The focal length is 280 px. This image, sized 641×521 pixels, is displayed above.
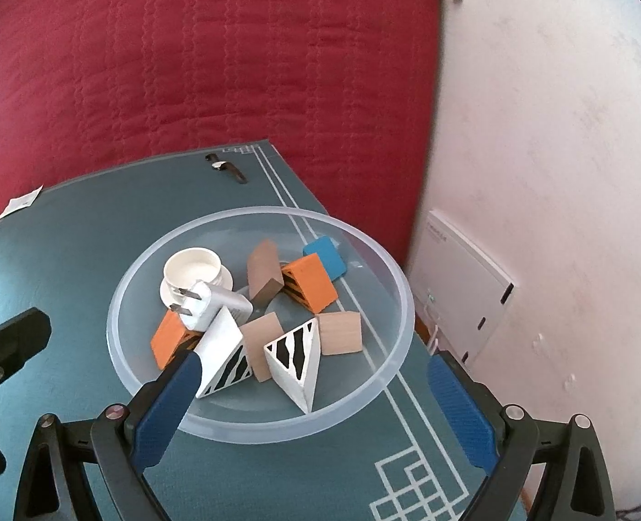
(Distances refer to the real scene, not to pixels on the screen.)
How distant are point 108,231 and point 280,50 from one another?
0.55m

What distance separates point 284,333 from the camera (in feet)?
0.60

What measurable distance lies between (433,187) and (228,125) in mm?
652

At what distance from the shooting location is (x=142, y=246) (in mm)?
277

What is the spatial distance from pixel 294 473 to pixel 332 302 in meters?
0.14

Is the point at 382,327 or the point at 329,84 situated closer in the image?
the point at 382,327

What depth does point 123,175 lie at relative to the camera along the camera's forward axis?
1.549ft

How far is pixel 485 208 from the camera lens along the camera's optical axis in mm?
658

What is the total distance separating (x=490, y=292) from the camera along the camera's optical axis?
0.66 meters

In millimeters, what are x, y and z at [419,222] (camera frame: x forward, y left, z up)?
(955, -352, 136)

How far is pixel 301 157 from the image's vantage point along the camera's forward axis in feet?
2.30

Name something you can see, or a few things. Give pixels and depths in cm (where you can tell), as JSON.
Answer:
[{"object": "red quilt", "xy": [198, 75], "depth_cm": 50.3}, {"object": "clear bowl", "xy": [261, 411]}]

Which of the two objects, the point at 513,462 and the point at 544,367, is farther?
the point at 544,367

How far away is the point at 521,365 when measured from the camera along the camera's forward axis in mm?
563

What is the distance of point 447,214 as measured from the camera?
0.82 metres

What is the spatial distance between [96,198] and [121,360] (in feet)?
1.40

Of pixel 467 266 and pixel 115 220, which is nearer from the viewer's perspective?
pixel 115 220

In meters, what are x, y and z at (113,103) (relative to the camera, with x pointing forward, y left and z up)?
(0.458, 0.489, 0.383)
